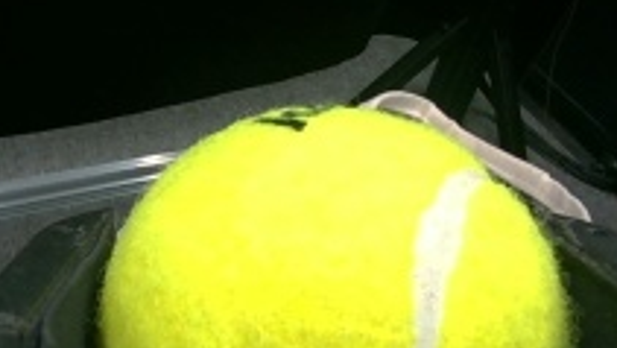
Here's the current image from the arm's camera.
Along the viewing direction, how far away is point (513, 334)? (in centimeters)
It's roughly 7.2 centimeters from the lens.
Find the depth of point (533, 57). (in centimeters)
Looks like 147.8 centimeters.
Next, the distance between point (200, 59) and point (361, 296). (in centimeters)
Straight line: 124.4 centimeters.
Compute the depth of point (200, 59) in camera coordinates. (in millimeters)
Looks like 1268 millimeters.
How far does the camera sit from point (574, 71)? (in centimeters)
It's 157.5 centimeters away.
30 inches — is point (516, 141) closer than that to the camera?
No
